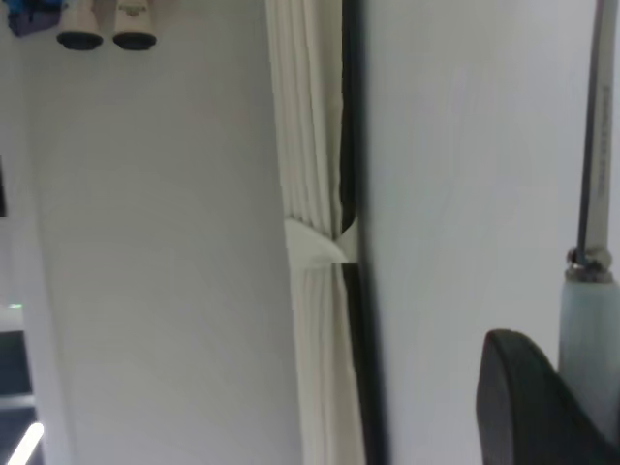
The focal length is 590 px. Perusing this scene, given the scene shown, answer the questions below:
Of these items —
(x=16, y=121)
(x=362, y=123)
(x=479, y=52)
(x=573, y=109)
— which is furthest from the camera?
(x=16, y=121)

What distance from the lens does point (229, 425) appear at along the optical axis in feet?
4.938

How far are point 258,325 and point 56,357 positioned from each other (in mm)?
477

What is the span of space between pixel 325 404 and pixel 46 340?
67.5 centimetres

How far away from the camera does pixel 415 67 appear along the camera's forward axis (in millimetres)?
900

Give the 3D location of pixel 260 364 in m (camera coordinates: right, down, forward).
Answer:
(-0.142, 0.316, 1.496)

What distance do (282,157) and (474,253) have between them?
0.640 m

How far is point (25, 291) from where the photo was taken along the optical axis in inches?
54.71

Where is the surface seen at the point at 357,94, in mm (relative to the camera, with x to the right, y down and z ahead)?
(84, -295, 1206)

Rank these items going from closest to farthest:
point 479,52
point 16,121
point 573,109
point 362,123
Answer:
point 573,109 → point 479,52 → point 362,123 → point 16,121

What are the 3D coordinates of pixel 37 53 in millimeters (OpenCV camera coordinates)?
(-621, -414, 1333)

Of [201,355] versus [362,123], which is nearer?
[362,123]

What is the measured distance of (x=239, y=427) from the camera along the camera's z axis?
1510 mm

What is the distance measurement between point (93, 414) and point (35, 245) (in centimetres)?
42.7

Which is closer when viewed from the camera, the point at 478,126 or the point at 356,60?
the point at 478,126

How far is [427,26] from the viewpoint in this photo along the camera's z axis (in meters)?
0.844

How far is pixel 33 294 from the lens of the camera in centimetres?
139.3

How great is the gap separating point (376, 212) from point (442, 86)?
1.208 feet

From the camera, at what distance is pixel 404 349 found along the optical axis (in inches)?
41.15

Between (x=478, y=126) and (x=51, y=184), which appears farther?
(x=51, y=184)

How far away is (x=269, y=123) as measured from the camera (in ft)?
4.688

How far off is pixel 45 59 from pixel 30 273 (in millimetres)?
487

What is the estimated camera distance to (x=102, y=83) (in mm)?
1363
